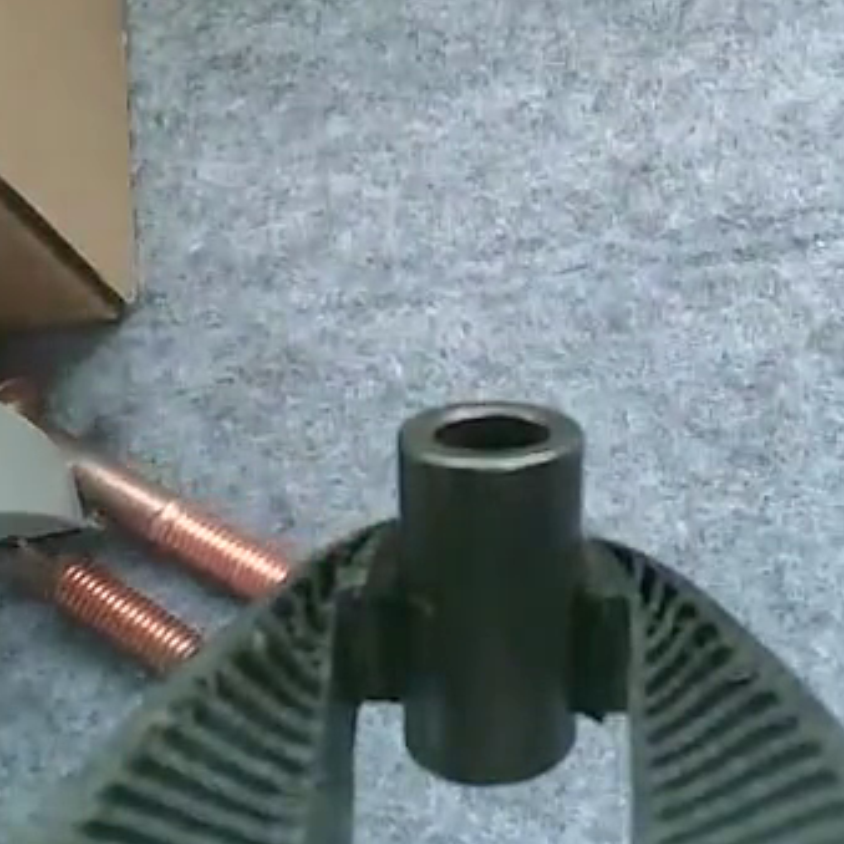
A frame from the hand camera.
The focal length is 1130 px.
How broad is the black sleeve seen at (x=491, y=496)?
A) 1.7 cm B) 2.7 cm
A

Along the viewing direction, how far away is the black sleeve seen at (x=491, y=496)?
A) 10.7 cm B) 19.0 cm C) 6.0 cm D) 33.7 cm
A

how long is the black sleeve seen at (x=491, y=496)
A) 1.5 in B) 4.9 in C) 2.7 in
A

